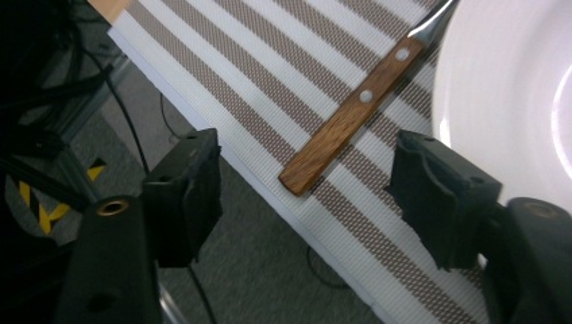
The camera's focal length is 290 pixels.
The camera's distance to the point at [236, 259] comes out to 88.1 cm.
In camera coordinates, the riveted wooden handle at [351, 111] has a depth of 15.2 cm.
The distance between the lens and the point at [514, 46] is 11.7 cm.
The range from the camera to the point at [328, 132] is 15.3 cm.
Measured in 3D, the distance from the point at [502, 211] to the riveted wooden handle at [351, 111] is 9.1 cm.
